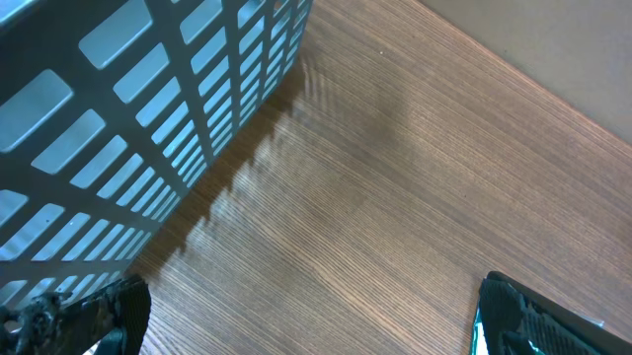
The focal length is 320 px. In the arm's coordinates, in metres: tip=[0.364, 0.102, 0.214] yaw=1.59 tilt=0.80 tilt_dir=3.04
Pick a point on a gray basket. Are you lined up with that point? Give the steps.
Gray basket: at (139, 78)
Going straight down, the gripper lands at: (285, 289)
Gap right in the image ≈ -0.070 m
Gap up in the image ≈ 0.077 m
Image right, in the arm's axes = (cos(yaw), sin(yaw)) = (cos(1.59), sin(1.59)) = (-0.019, 1.000)
Image up, in the arm's axes = (-sin(yaw), cos(yaw)) = (-1.000, -0.019)
Move = gap right × image right + gap up × image up = -0.070 × (-0.019, 1.000) + 0.077 × (-1.000, -0.019) = (-0.076, -0.071) m
Target = tip + move = (0.364, 0.102) + (-0.076, -0.071) = (0.288, 0.031) m
Length of the move = √((-0.076)² + (-0.071)²) = 0.104 m
Lined up (within 0.02 m)? 0.104 ≥ 0.02, so no
